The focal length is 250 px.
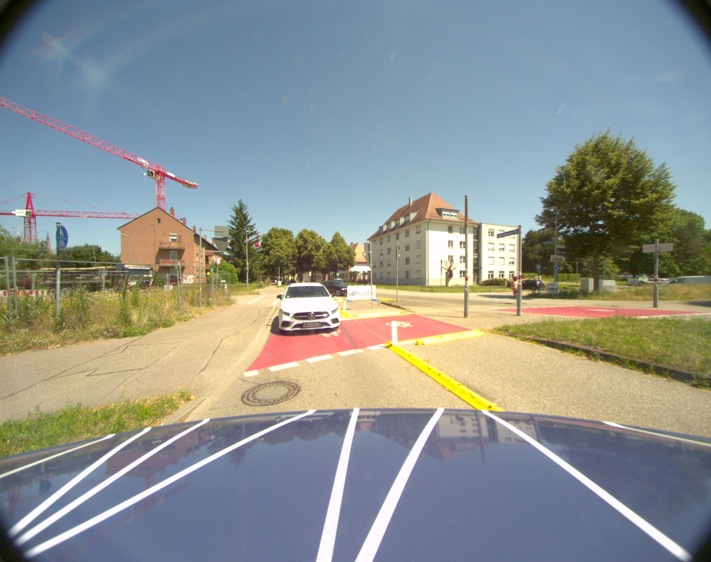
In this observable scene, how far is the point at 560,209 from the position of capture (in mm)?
19934

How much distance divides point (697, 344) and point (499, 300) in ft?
44.6

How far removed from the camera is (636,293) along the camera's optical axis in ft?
59.4

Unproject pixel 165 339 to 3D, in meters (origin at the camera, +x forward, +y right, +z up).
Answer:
(6.83, -5.23, -1.53)

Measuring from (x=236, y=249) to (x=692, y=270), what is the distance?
98.9 meters

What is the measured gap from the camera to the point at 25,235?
42445 mm

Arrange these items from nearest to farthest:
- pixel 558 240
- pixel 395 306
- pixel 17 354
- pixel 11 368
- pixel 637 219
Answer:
1. pixel 11 368
2. pixel 17 354
3. pixel 395 306
4. pixel 637 219
5. pixel 558 240

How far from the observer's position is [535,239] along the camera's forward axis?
77.5m

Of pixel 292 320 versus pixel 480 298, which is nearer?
pixel 292 320

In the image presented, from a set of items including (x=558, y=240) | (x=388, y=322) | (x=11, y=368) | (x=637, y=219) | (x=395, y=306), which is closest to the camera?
(x=11, y=368)

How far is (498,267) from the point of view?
49501 millimetres

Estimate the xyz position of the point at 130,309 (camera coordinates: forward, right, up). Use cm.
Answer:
(755, -685, -77)

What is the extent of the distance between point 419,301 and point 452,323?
918cm

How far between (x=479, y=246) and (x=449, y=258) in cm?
848

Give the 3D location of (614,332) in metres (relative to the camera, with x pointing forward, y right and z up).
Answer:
(6.63, 6.84, -1.30)

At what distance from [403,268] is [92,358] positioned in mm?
48043

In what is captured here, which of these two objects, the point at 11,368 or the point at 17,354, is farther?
the point at 17,354

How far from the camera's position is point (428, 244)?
1712 inches

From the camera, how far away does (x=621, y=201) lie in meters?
16.5

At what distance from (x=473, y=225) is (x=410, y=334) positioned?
1810 inches

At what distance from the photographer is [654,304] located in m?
14.9

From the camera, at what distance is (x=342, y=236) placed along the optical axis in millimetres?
51197

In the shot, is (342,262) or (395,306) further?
(342,262)
